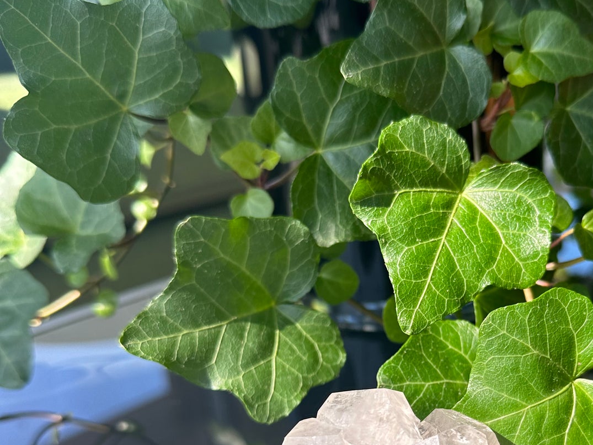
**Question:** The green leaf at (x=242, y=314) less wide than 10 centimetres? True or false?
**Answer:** true

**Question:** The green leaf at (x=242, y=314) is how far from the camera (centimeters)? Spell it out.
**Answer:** twenty-five centimetres

